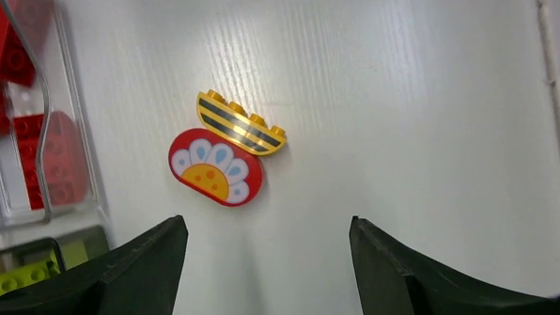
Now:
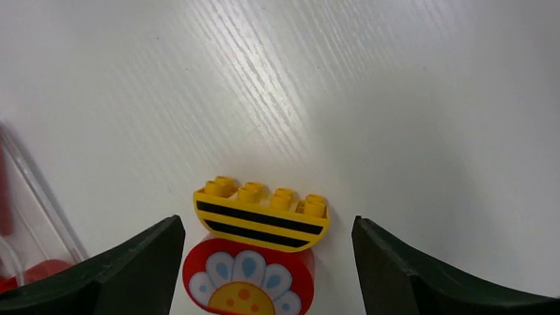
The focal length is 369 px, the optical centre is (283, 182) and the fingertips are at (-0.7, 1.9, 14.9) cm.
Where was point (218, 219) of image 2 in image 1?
[210, 115]
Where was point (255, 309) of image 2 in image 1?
[214, 188]
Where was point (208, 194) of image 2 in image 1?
[208, 96]
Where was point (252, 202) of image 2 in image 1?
[237, 112]
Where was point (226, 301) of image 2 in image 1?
[196, 176]
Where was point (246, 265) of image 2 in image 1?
[219, 154]
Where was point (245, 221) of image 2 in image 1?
[229, 122]
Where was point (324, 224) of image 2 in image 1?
[282, 141]
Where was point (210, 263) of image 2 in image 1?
[194, 145]
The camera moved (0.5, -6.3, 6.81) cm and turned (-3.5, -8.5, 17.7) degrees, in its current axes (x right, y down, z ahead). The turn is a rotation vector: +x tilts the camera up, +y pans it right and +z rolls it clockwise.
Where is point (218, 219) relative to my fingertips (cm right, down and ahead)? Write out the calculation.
In image 1: (210, 115)
Lens distortion: small
Without the rotation = (210, 115) rotated by (3.5, 8.5, -17.7) degrees = (244, 110)
Parallax in y = 110 - 219 = -109 px
Pixels from centre = 110 - 182 = -72 px
Depth = (focal length · move down - pixels from centre · move ahead) / parallax = (369 · (-6.3) - (-72) · 6.81) / (-109) = (-2324.7 - (-490.32)) / (-109) = -1834.38 / (-109) = 16.8 cm
Right of the camera = (x - centre x) · depth / focal length = (218 - 283) · 16.8 / 369 = -3.0 cm
Down from the camera = (y - centre y) · depth / focal length = (219 - 182) · 16.8 / 369 = 1.7 cm
Offset = (right, down, depth) - fingertips = (-3.0, 1.7, 16.8) - (-0.7, 1.9, 14.9) = (-2.3, -0.2, 1.9) cm
Between the fingers? maybe
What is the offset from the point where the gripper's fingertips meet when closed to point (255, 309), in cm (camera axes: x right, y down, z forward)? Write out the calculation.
In image 1: (214, 188)
Lens distortion: small
Without the rotation = (214, 188) rotated by (3.5, 8.5, -17.7) degrees = (270, 178)
Parallax in y = 178 - 309 = -131 px
Pixels from centre = 178 - 182 = -4 px
Depth = (focal length · move down - pixels from centre · move ahead) / parallax = (369 · (-6.3) - (-4) · 6.81) / (-131) = (-2324.7 - (-27.24)) / (-131) = -2297.46 / (-131) = 17.5 cm
Right of the camera = (x - centre x) · depth / focal length = (255 - 283) · 17.5 / 369 = -1.3 cm
Down from the camera = (y - centre y) · depth / focal length = (309 - 182) · 17.5 / 369 = 6.0 cm
Offset = (right, down, depth) - fingertips = (-1.3, 6.0, 17.5) - (-0.7, 1.9, 14.9) = (-0.6, 4.1, 2.6) cm
Between the fingers? no
